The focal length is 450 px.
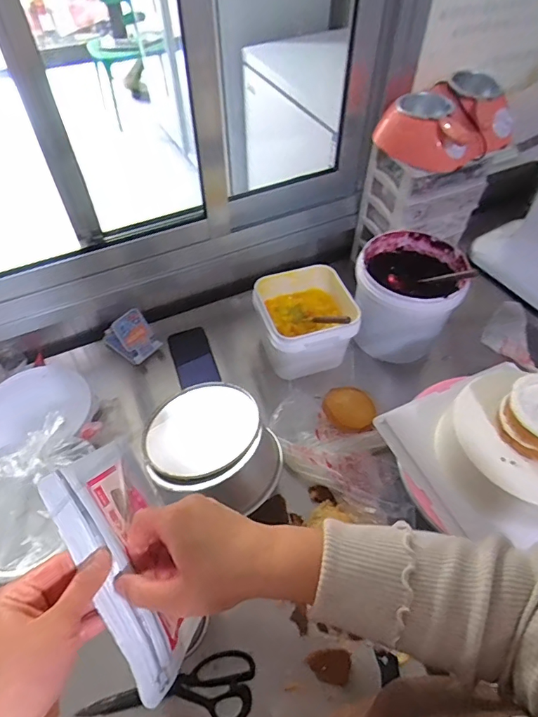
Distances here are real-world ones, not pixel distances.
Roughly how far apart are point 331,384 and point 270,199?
0.55 m

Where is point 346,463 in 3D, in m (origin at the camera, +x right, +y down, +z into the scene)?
(0.127, 0.172, 0.744)

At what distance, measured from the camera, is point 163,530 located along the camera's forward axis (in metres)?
0.35

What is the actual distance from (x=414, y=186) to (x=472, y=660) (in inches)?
30.32

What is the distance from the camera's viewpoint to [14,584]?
12.58 inches

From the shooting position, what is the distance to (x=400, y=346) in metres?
0.89

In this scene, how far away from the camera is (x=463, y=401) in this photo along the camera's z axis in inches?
24.33

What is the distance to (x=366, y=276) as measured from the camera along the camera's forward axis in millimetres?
812

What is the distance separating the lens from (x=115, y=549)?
0.37m

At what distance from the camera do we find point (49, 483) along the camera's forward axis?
35.0 centimetres

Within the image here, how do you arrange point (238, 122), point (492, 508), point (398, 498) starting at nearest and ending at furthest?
1. point (492, 508)
2. point (398, 498)
3. point (238, 122)

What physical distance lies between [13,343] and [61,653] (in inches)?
28.75

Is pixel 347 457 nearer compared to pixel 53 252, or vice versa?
pixel 347 457

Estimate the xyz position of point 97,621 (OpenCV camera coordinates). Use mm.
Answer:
(-131, 201, 347)

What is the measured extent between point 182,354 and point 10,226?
184.6 cm

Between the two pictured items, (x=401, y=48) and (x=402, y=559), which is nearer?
(x=402, y=559)

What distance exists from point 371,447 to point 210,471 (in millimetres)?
296

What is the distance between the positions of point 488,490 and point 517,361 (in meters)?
0.44

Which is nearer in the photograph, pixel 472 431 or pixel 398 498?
pixel 472 431

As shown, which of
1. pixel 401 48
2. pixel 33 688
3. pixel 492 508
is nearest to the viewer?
pixel 33 688

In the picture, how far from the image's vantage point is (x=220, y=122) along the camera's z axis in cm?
202.2

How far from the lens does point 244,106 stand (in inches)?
76.65

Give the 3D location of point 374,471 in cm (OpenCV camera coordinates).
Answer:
(17.2, 18.5, 74.0)
